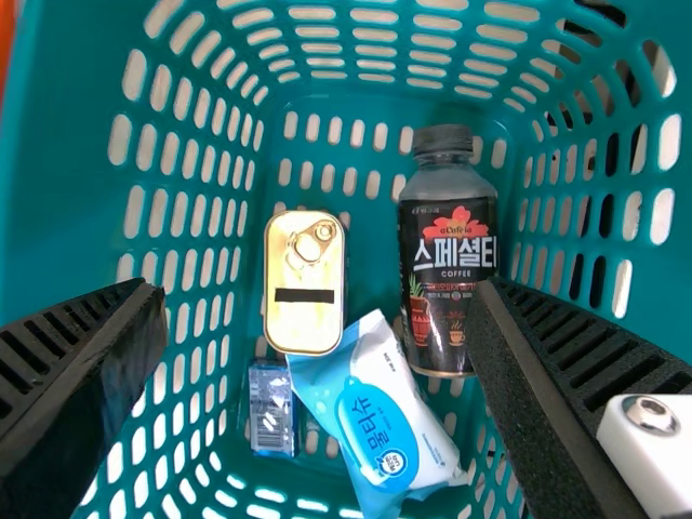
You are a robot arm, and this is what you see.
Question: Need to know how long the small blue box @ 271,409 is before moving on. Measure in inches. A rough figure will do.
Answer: about 3 in

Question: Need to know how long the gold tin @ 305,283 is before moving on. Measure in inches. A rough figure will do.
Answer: about 4 in

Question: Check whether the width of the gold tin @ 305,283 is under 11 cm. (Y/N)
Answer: Y

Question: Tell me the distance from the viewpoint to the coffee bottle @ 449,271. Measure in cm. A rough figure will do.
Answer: about 27 cm

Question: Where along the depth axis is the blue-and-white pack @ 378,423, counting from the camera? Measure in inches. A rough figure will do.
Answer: about 11 in

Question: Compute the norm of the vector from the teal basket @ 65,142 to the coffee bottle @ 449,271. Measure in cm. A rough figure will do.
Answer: about 21 cm

